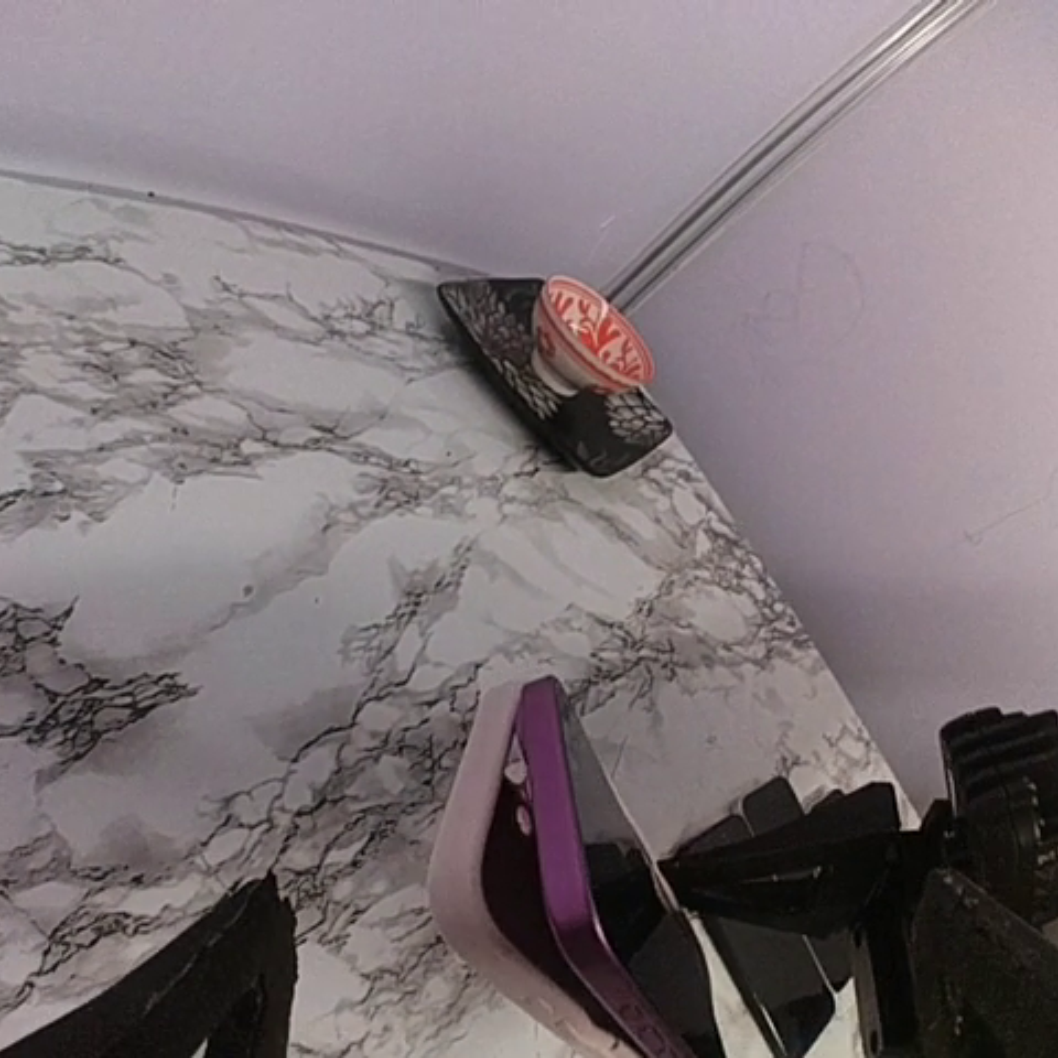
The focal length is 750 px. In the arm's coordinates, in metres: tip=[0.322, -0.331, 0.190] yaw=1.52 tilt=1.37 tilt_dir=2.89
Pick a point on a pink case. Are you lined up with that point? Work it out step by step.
Pink case: at (466, 924)
Going straight down, the gripper lands at: (212, 1030)
Gap right in the image ≈ 0.001 m
Gap up in the image ≈ 0.010 m
Image right, in the arm's axes = (cos(yaw), sin(yaw)) = (cos(1.52), sin(1.52)) = (0.051, 0.999)
Image up, in the arm's axes = (-sin(yaw), cos(yaw)) = (-0.999, 0.051)
Move = gap right × image right + gap up × image up = 0.001 × (0.051, 0.999) + 0.010 × (-0.999, 0.051) = (-0.010, 0.002) m
Target = tip + move = (0.322, -0.331) + (-0.010, 0.002) = (0.312, -0.329) m
Length of the move = √((-0.010)² + 0.002²) = 0.010 m
Lined up (within 0.02 m)? 0.010 < 0.02, so yes
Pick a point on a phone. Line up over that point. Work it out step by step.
Phone: at (481, 882)
Going straight down, the gripper lands at: (212, 1030)
Gap right in the image ≈ 0.000 m
Gap up in the image ≈ 0.016 m
Image right, in the arm's axes = (cos(yaw), sin(yaw)) = (cos(1.52), sin(1.52)) = (0.051, 0.999)
Image up, in the arm's axes = (-sin(yaw), cos(yaw)) = (-0.999, 0.051)
Move = gap right × image right + gap up × image up = 0.000 × (0.051, 0.999) + 0.016 × (-0.999, 0.051) = (-0.016, 0.001) m
Target = tip + move = (0.322, -0.331) + (-0.016, 0.001) = (0.306, -0.330) m
Length of the move = √((-0.016)² + 0.001²) = 0.016 m
Lined up before the move (within 0.02 m)? 0.016 < 0.02, so yes
